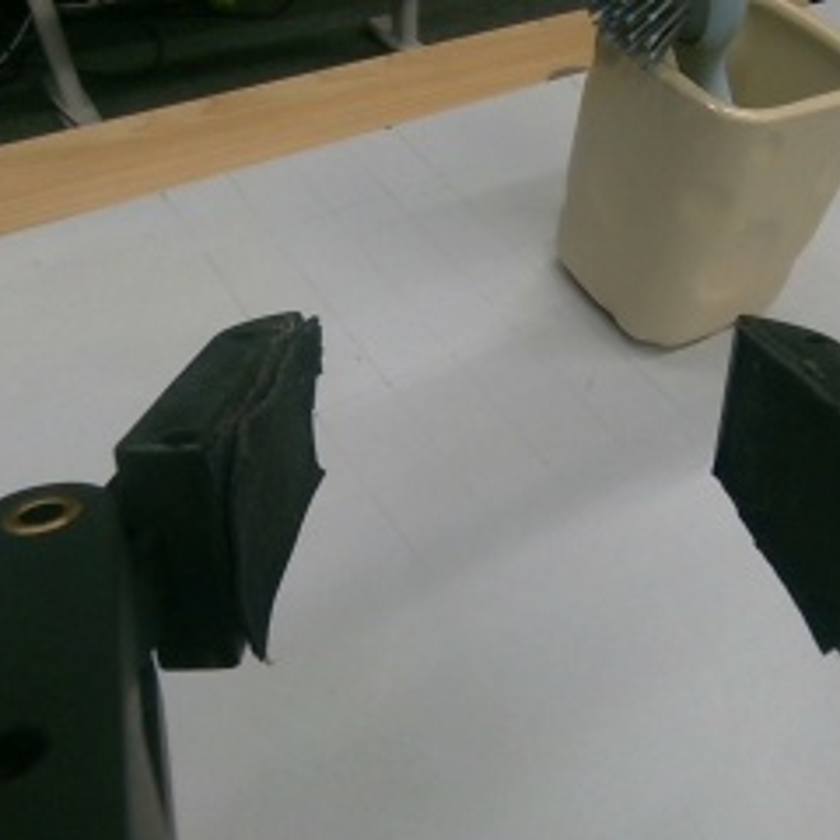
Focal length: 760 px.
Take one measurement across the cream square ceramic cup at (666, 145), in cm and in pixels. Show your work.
Real size ≈ 9.7 cm
Edges: (583, 104), (818, 222)
Size in the image = sqrt((818 - 583)^2 + (222 - 104)^2) = 263 px
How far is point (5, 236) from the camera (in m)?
0.32
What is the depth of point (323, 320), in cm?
30.8
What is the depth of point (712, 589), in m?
0.25
